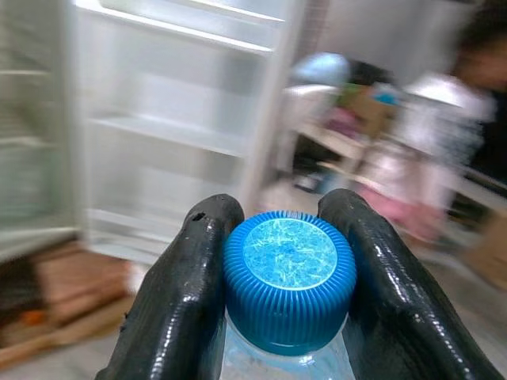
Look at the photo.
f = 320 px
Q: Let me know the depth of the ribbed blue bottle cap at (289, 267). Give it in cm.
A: 6.7
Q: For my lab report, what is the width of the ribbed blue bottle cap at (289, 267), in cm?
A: 2.7
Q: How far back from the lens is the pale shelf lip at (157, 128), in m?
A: 0.671
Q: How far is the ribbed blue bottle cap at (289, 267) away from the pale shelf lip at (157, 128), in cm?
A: 65.4
